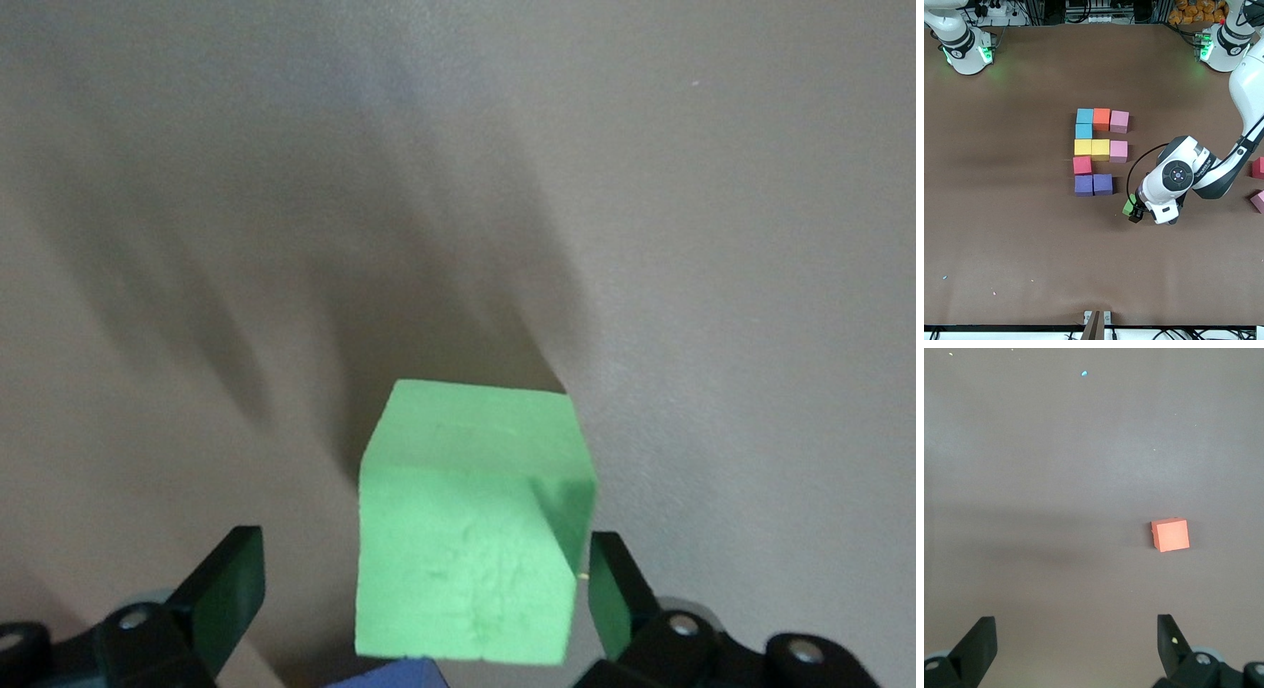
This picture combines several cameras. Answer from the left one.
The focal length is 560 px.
Operator: What's the distance between point (829,128) and the green block at (472,538) in inches? Answer in JSON.
Robot: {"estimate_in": 6.3}
Operator: Estimate the distance between the camera and the green block at (472,538). In inches, please. Answer in JSON.
Robot: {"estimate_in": 5.6}
Operator: i need the depth for point (879,160)
In inches, please. Answer in JSON.
Robot: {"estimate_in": 6.6}
Operator: For the log: distance between point (582,296) and point (879,160) in inches? Answer in JSON.
Robot: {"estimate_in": 3.8}
Operator: How far off is point (829,128) from whoever took this picture in inches? Answer in JSON.
Robot: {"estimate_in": 6.5}
Operator: Which is the far one, point (268,477) or point (575,139)? Answer in JSON.
Robot: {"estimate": "point (268,477)"}
